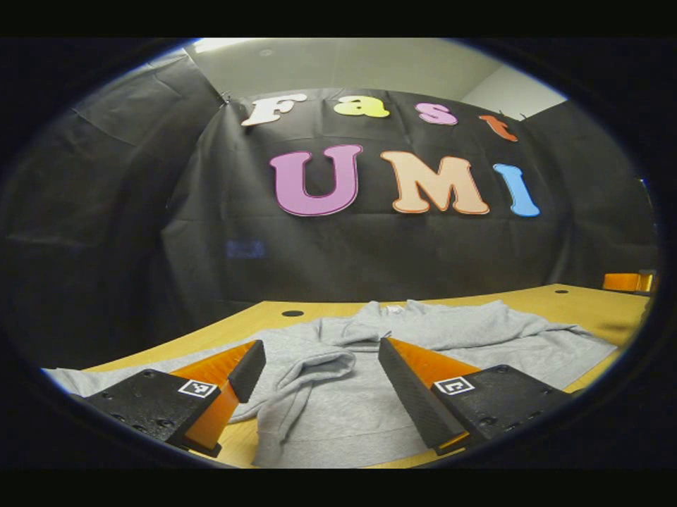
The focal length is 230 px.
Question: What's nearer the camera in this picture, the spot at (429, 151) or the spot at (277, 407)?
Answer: spot at (277, 407)

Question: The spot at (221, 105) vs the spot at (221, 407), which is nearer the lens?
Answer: spot at (221, 407)

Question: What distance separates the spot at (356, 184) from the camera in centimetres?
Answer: 65

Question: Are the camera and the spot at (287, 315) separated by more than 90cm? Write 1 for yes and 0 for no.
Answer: 0

